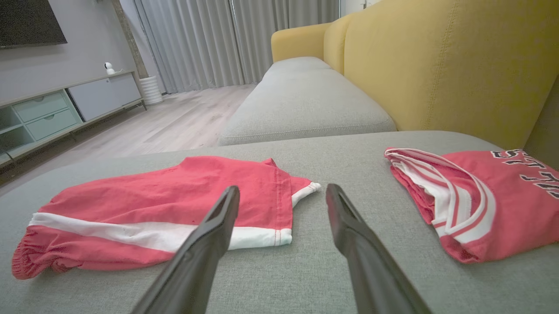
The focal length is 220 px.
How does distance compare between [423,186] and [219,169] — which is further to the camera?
[219,169]

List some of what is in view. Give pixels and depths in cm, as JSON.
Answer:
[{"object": "garment", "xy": [166, 205], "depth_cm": 24.6}, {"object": "jersey", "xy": [476, 196], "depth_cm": 21.3}]

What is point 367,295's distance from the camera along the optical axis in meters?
0.062

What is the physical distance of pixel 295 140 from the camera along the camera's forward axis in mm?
468

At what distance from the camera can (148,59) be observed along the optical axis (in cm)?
333.7

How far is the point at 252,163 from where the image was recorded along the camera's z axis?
0.287 m

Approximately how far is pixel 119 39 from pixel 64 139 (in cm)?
161.2

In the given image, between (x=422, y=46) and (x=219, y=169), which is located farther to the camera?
(x=422, y=46)

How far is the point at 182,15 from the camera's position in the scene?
10.460 ft

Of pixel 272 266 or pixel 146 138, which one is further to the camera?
pixel 146 138

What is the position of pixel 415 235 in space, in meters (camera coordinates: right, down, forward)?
(0.139, 0.063, 0.218)

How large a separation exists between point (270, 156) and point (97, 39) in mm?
3405

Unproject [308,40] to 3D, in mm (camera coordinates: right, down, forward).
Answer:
(332, -1561, 2484)

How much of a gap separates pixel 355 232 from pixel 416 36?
66.6cm

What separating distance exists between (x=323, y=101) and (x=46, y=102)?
2.290 meters

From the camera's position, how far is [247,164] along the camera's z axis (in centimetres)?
28.7

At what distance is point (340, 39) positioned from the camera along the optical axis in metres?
1.486

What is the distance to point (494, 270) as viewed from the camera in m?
0.180
